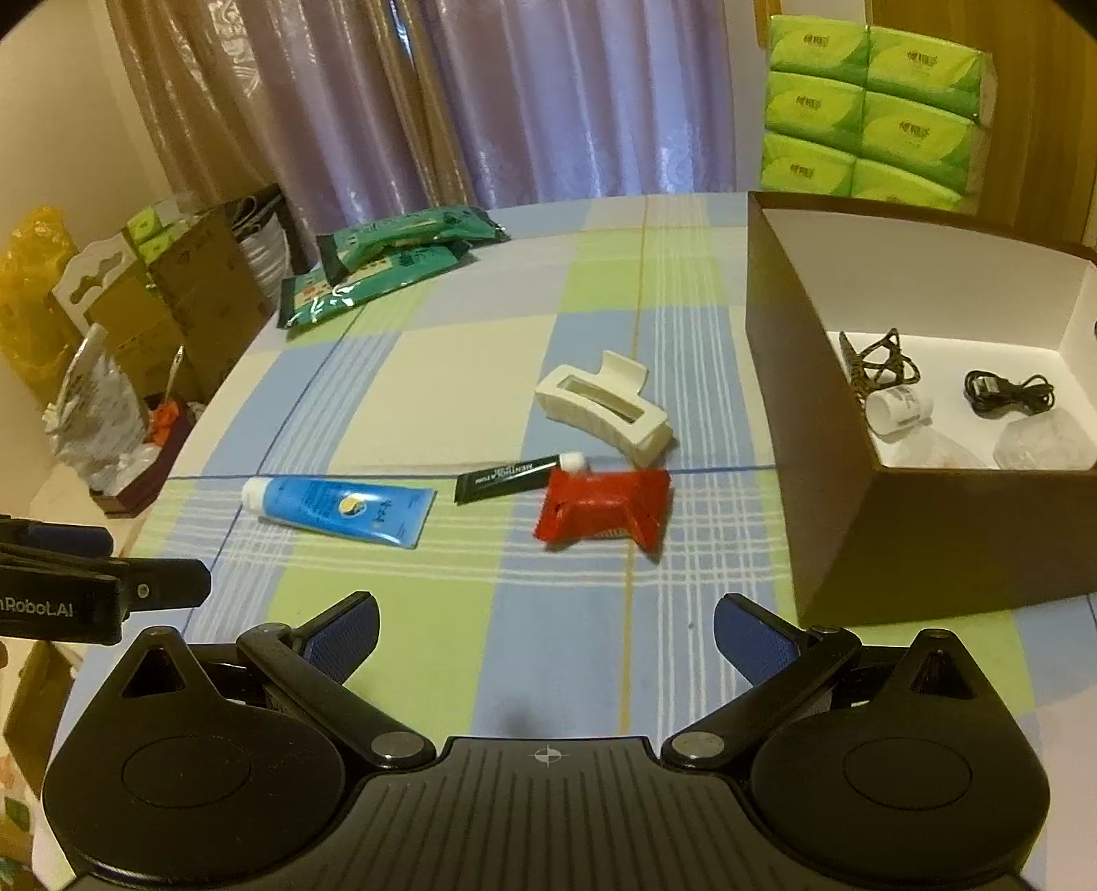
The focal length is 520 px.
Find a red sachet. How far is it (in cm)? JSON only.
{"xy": [584, 506], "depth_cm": 26.7}
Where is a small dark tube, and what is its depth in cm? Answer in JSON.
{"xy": [527, 474], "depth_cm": 30.9}
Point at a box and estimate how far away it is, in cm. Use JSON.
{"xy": [816, 110], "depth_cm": 40.4}
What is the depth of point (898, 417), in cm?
26.2
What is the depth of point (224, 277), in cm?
105.6
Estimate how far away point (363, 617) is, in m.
0.114
